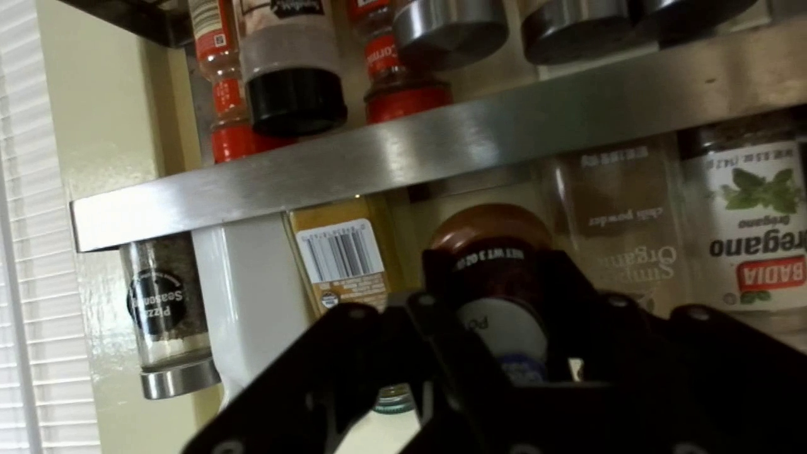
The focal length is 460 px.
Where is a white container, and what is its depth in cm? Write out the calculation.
Location: (249, 296)
Endpoints: (207, 318), (309, 301)
Span in pixels = √((309 - 207)² + (318 - 301)²) = 103 px
Physical span ≈ 5.0 cm
Depth = focal length · physical span / span in pixels = 460 · 5.0 / 103 = 22.3 cm
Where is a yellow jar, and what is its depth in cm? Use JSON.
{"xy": [343, 251], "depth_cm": 19.2}
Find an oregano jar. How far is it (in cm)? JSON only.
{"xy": [750, 227], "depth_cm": 16.1}
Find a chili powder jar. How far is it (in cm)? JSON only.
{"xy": [624, 233], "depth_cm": 15.7}
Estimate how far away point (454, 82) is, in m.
0.223
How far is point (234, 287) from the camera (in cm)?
20.5
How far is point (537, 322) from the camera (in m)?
0.135
